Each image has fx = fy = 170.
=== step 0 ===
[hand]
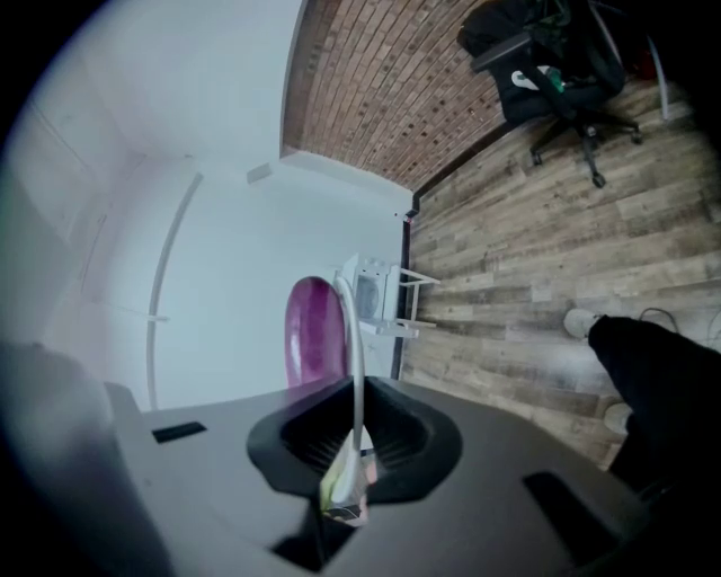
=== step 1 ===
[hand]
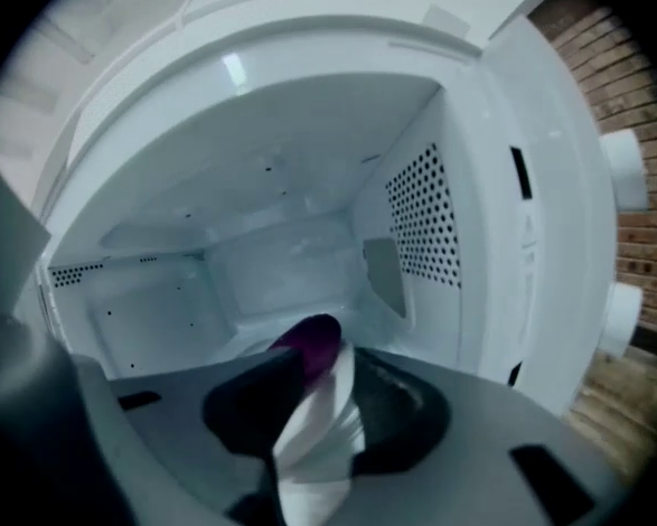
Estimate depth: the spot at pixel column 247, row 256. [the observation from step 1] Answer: 0.308 m
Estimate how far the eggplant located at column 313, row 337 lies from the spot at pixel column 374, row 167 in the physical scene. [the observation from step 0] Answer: 1.686 m
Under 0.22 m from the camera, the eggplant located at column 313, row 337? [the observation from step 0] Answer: Yes
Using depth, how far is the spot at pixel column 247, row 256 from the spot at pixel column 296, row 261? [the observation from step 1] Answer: 0.096 m
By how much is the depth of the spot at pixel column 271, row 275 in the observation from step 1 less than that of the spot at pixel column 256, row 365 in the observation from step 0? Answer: 0.753 m
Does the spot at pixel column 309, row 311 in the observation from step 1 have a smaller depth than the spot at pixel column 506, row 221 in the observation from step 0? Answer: Yes
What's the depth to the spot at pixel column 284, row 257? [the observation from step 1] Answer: 0.308 m
